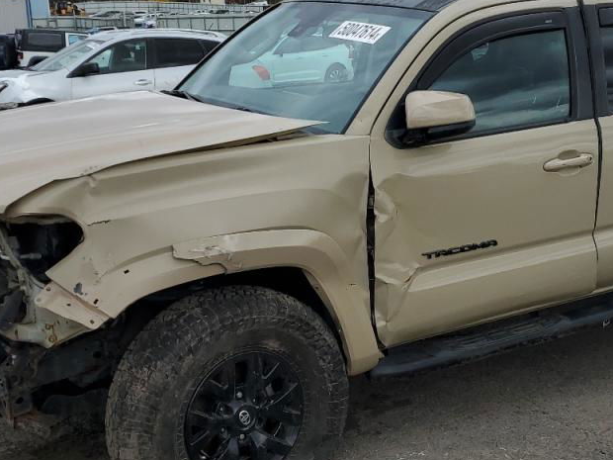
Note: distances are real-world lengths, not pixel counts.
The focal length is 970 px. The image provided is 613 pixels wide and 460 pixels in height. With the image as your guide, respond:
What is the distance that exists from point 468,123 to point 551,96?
62cm

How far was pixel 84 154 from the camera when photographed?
348 centimetres

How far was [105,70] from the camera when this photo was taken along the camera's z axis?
15467 mm

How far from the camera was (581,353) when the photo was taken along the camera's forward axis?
5.26 meters

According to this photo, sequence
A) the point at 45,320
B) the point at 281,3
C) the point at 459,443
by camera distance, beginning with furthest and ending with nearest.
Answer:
the point at 281,3 → the point at 459,443 → the point at 45,320

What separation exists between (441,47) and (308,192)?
89cm

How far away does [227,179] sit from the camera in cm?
350

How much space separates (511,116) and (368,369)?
1235 mm

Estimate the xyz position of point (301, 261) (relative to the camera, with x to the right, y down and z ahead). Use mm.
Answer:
(-18, 116, 3588)

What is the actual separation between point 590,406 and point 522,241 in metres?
0.98

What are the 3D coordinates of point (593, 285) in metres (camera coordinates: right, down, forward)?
(1.33, 0.26, 4.40)

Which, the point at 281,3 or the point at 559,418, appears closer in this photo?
the point at 559,418

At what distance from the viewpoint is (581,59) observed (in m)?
4.29

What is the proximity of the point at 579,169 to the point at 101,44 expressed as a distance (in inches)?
493

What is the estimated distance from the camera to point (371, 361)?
3.90 meters

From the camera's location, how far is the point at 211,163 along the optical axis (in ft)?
11.4

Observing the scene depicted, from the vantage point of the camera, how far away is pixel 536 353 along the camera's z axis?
530cm

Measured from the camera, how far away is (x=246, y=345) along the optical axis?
3.58 metres

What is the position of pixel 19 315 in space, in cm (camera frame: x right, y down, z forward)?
(-100, 30, 355)

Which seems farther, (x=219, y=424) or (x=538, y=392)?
(x=538, y=392)

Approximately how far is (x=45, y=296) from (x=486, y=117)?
6.26 feet

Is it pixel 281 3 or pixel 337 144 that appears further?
pixel 281 3

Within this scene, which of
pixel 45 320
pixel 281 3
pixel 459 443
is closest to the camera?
pixel 45 320
